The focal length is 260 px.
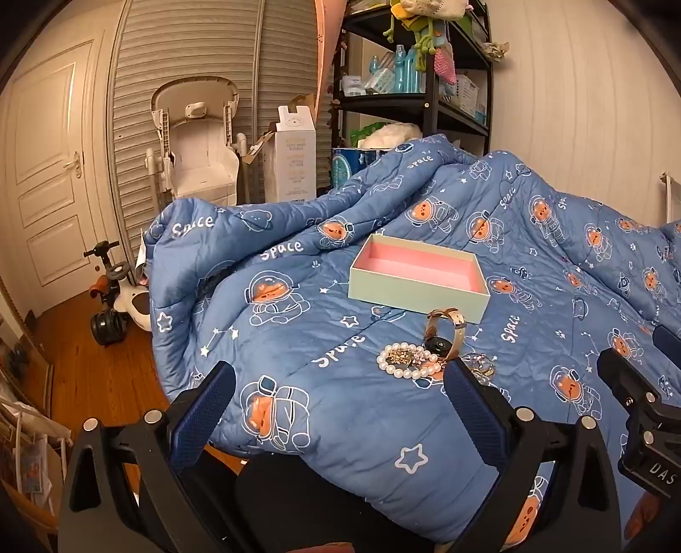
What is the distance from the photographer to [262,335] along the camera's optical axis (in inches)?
11.36

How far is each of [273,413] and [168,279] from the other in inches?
9.20

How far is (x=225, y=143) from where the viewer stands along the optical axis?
1125mm

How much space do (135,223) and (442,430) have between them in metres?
1.521

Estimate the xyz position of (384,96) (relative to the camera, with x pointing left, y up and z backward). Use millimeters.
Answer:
(-168, 725, -793)

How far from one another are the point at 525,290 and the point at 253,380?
48.8 cm

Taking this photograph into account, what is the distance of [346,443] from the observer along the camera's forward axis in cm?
18.9

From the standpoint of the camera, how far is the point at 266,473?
20.5 cm

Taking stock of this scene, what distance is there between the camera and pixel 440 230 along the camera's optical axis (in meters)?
0.525

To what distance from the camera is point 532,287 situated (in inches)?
16.77

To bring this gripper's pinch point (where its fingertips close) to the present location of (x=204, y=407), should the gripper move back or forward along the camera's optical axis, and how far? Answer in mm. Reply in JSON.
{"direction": "back", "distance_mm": 51}

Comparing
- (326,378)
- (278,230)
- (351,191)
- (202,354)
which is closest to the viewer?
(326,378)

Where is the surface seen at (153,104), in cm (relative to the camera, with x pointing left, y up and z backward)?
(90.7, 88.6, -78.3)

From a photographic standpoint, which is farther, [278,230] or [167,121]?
[167,121]

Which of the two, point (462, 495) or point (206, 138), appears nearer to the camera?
point (462, 495)

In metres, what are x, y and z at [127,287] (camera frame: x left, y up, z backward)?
(1.153, -0.004, -1.071)

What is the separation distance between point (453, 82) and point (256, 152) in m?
0.720

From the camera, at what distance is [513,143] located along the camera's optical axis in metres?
1.074

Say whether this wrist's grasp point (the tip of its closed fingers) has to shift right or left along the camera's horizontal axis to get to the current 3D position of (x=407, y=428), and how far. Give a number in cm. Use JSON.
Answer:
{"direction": "right", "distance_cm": 5.8}

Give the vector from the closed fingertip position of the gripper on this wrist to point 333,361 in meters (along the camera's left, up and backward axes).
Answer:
(0.007, -0.043, -0.133)

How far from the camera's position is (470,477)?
0.148 meters

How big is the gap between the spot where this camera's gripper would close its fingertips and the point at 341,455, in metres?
0.119

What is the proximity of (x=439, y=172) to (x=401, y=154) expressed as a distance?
0.378 ft

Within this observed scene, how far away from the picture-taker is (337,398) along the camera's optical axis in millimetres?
223

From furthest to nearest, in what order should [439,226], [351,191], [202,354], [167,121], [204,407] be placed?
[167,121] → [351,191] → [439,226] → [202,354] → [204,407]

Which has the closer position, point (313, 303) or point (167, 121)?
point (313, 303)

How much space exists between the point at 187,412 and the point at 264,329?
0.229 m
